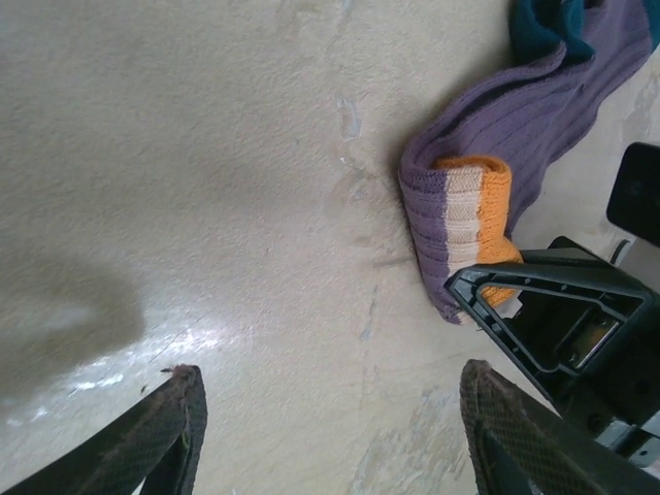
Find the real distance, not the image one, between the surface at (87,243) and the doubled cuff near (469,206). Answer in centimeters. Number only.
Answer:
12.3
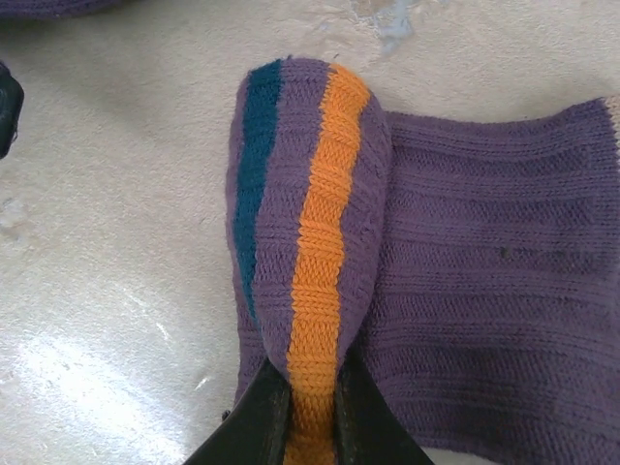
Find the real distance, not the image one, between the surface at (412,266) and the rolled sock near (310,174). Answer in centimeters. Number only.
Answer:
4.2
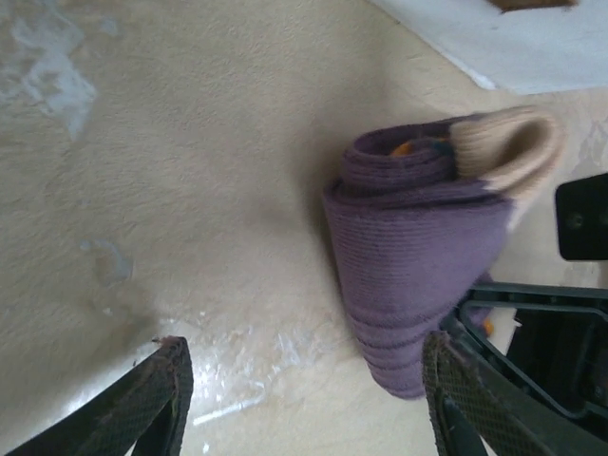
Find the real distance, not the image one, between the rolled sock near (418,275) and the surface at (230,327). Answer in centimeters. Number only.
Answer:
6.1
